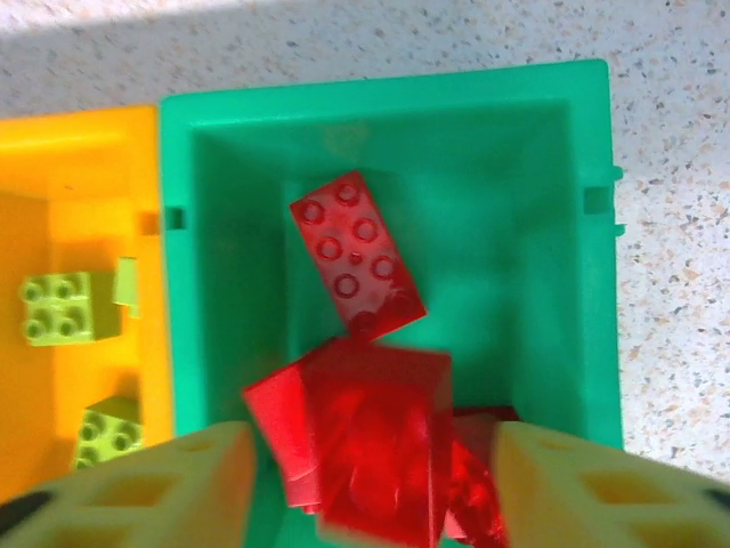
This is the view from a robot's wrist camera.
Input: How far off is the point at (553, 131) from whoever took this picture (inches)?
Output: 5 in
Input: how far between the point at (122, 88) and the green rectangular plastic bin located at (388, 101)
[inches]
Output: 6 in
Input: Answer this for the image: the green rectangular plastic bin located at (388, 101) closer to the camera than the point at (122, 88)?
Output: yes
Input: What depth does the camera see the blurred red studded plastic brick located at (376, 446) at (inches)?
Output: 4 in
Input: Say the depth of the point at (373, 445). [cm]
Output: 11 cm
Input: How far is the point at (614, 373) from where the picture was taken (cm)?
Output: 11 cm
